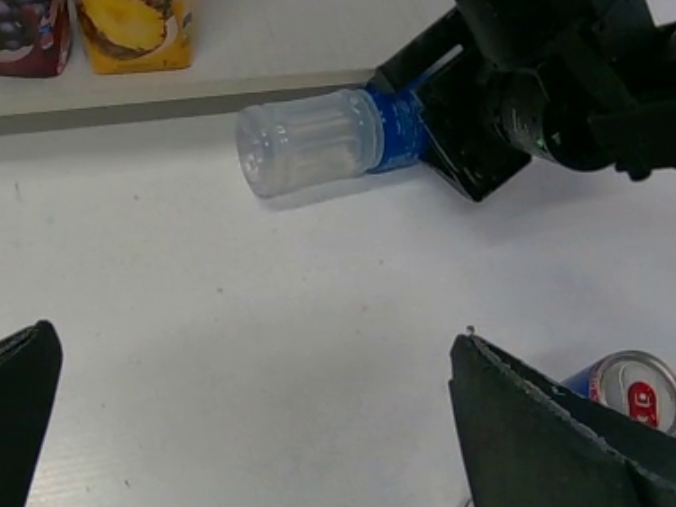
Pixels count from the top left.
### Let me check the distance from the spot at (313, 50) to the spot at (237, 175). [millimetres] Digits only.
108

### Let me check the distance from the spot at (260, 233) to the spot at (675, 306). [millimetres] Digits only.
336

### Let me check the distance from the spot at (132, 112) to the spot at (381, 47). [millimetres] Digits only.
198

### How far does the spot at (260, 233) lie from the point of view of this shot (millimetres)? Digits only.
509

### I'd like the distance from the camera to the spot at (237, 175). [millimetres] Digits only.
529

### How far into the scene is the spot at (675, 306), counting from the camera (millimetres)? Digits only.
574

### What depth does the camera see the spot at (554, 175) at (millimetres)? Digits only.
606

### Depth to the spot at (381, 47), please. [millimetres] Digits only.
537

